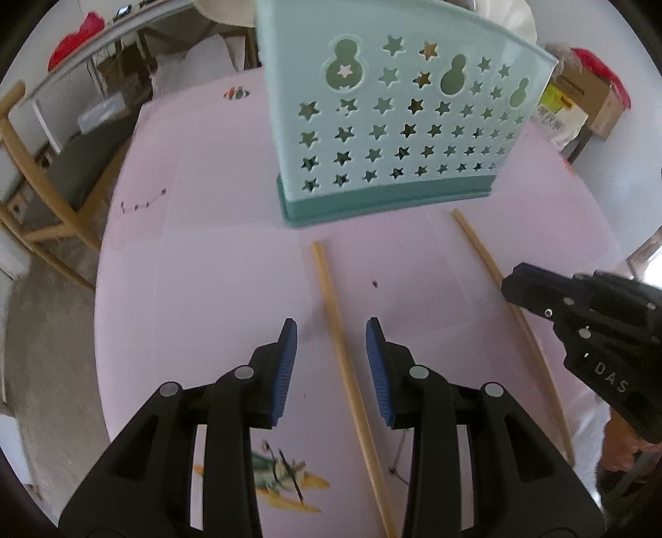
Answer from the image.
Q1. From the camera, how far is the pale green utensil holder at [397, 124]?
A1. 11.8 centimetres

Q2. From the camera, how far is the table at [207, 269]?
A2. 15.0 centimetres

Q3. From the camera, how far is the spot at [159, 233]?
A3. 16.2 centimetres

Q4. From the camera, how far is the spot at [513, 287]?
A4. 12.8 centimetres

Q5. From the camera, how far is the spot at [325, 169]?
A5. 13.6 centimetres

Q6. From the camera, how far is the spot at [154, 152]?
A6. 21.5 centimetres

